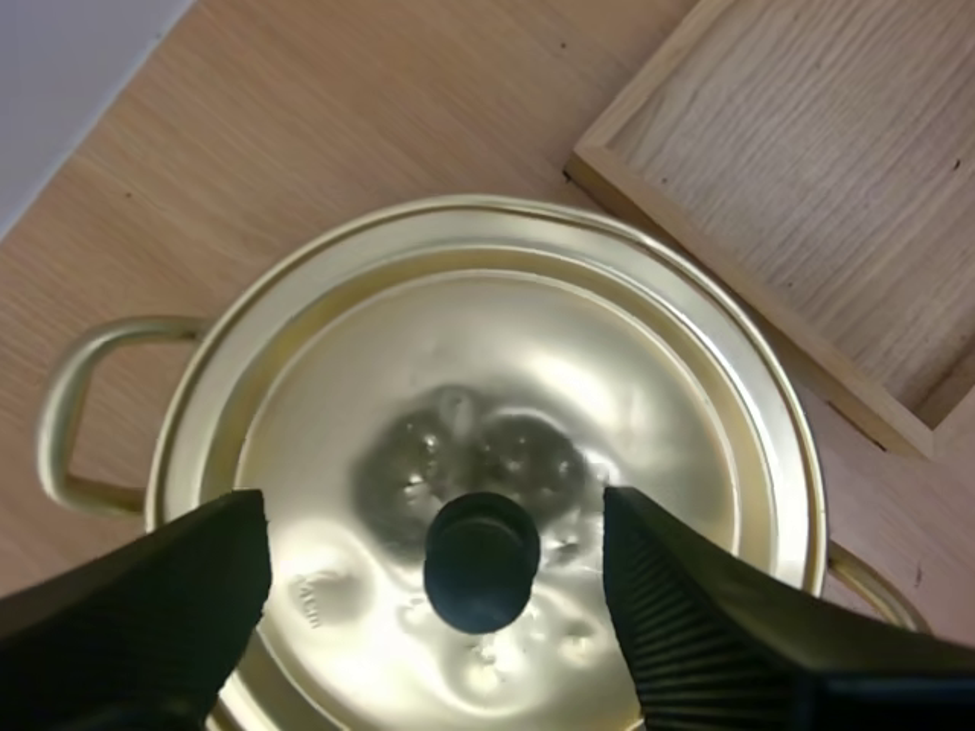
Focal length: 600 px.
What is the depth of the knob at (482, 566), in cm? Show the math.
True size ~ 3.1 cm
Opposite edges: (482, 492), (482, 634)
Size in pixels = 634 - 492 = 142 px
Distance = focal length * true size / size in pixels = 600 * 3.1 / 142 = 13.1 cm
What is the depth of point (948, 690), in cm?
4.8
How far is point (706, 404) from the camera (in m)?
0.150
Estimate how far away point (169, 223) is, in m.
0.222
